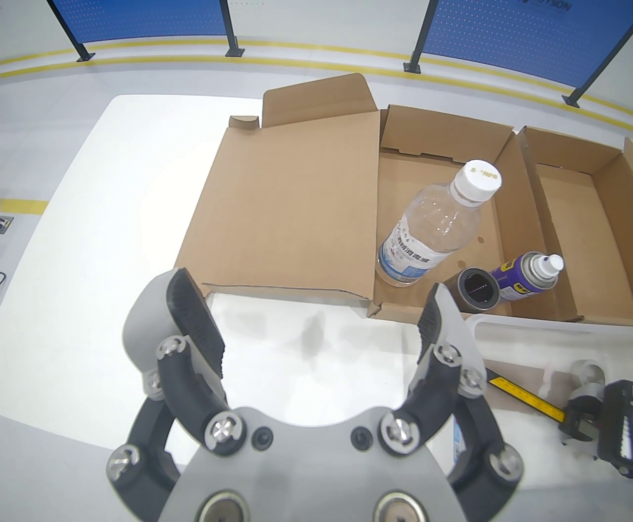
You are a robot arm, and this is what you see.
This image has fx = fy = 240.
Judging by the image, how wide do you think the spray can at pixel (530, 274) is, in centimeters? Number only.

4.3

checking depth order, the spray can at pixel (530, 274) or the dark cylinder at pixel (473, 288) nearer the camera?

spray can

